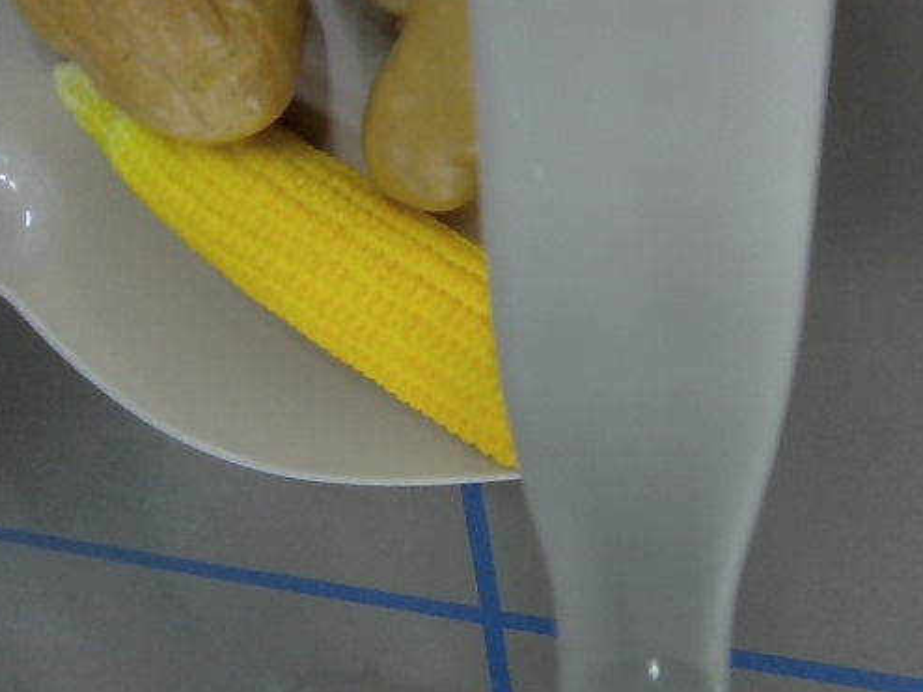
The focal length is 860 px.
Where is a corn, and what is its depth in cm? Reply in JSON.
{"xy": [364, 275], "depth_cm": 24.9}
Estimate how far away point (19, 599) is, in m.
0.506
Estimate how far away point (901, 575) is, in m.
0.317
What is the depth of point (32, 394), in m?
0.418
